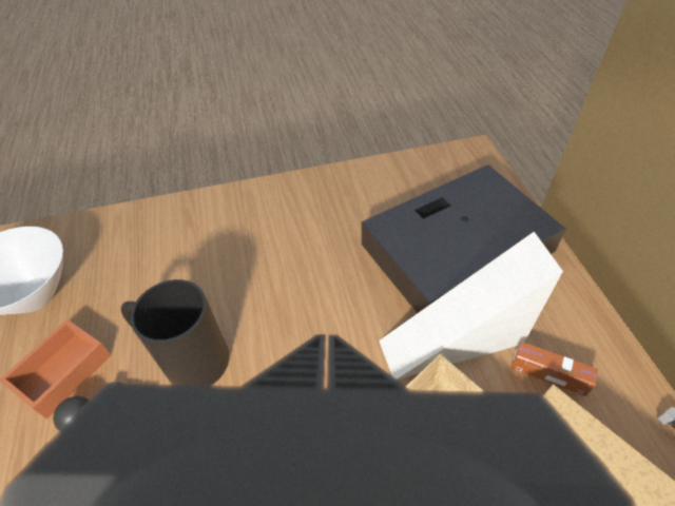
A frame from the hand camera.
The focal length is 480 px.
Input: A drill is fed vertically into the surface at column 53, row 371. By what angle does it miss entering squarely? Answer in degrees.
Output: 0 degrees
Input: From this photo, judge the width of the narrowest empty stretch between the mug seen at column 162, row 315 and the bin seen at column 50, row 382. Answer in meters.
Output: 0.040 m
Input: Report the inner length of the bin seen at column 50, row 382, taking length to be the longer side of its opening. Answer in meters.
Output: 0.079 m
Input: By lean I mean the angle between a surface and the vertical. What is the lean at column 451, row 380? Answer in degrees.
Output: 0 degrees
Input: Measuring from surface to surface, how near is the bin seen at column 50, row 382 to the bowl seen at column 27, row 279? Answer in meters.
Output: 0.040 m
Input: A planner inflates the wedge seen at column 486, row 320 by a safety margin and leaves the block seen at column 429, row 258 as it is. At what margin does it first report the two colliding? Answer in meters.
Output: 0.006 m
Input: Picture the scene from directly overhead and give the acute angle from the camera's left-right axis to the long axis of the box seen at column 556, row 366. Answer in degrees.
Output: 25 degrees
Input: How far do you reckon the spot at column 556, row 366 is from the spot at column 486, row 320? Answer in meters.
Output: 0.096 m
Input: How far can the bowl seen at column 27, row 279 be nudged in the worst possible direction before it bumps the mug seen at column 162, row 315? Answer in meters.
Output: 0.110 m
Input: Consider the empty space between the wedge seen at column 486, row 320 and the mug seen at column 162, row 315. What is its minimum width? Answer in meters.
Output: 0.174 m
